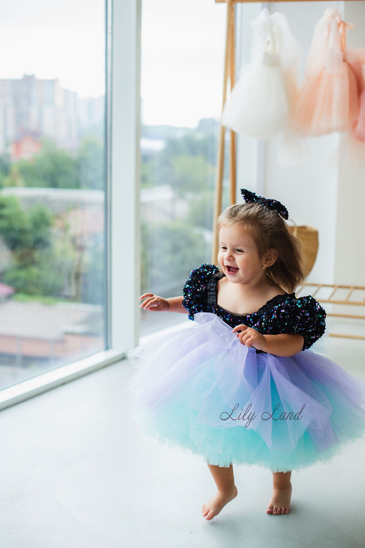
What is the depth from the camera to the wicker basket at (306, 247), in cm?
278.1
